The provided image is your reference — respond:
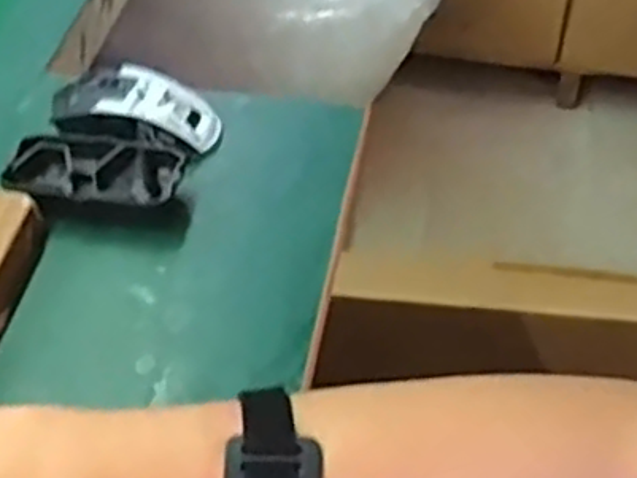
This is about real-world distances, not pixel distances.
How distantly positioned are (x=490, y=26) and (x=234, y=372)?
1374 mm

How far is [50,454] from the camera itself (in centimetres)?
34.7

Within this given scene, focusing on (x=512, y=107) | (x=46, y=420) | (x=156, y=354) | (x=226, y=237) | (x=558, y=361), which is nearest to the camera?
(x=46, y=420)

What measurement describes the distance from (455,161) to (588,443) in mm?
1642

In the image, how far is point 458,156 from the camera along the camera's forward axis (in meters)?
1.980

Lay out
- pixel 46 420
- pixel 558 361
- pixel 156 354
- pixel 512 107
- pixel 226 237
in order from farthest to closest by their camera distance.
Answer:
pixel 512 107 → pixel 558 361 → pixel 226 237 → pixel 156 354 → pixel 46 420

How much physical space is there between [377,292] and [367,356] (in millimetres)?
71

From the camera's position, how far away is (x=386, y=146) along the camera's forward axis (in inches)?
78.69

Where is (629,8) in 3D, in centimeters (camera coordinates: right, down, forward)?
(54.5, -40.3, 163.7)

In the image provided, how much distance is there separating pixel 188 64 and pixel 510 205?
962 mm

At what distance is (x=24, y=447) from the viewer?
1.146 feet

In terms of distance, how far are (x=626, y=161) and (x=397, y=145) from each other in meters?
0.469

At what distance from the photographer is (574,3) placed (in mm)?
1685

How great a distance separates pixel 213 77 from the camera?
125.2 cm

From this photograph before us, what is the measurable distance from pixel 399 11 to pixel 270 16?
0.578ft

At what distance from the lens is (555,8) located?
1707mm

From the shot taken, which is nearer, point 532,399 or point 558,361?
point 532,399

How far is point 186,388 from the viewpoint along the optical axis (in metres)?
0.522

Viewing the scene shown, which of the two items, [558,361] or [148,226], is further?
[558,361]

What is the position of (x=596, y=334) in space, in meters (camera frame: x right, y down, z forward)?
(0.302, 0.104, 1.007)

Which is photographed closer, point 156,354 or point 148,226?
point 156,354

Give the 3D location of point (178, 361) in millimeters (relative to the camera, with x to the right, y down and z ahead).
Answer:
(-80, 70, 534)

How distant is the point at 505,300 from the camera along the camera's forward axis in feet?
3.376
